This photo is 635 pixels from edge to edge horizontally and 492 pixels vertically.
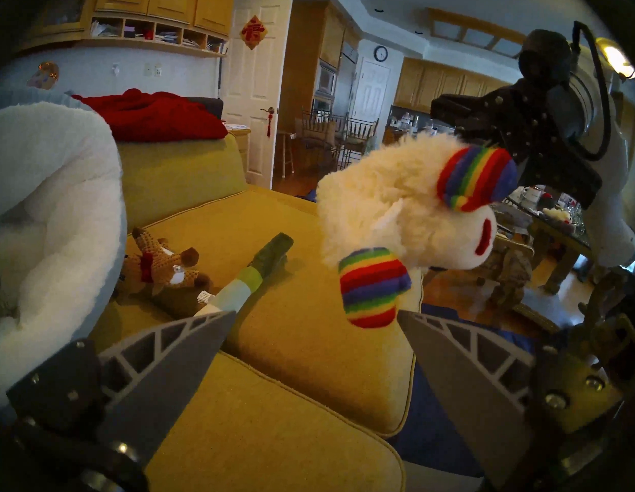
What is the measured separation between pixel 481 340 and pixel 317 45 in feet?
13.020

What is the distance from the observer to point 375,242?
0.351 feet

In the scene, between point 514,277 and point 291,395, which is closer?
point 291,395

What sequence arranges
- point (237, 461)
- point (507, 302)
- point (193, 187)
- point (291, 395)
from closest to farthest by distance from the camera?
point (237, 461)
point (291, 395)
point (193, 187)
point (507, 302)

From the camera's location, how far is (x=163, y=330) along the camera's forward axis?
77 mm

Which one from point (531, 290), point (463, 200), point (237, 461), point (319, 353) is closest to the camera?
point (463, 200)

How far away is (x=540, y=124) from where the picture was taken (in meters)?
0.136

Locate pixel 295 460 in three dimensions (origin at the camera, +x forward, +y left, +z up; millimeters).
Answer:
(232, 23, -227)

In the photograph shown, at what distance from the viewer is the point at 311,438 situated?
26.0 cm

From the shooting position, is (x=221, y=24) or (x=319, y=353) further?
(x=221, y=24)

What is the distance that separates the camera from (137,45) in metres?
1.424

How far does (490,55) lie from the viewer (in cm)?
343.2

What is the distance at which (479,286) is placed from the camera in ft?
6.255

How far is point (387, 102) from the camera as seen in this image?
4684 mm

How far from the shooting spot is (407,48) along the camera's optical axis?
394.1 cm

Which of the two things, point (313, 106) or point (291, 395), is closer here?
point (291, 395)

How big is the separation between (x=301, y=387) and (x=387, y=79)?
554.5 cm

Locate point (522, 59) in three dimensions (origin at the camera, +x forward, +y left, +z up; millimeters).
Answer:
(123, -134, 122)

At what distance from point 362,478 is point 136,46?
2.546 metres

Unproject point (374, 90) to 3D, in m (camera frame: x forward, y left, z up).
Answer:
(4.551, -1.111, 3.025)

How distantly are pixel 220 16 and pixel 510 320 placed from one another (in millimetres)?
3325

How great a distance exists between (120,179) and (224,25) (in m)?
2.462

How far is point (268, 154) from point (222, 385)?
264.0 centimetres
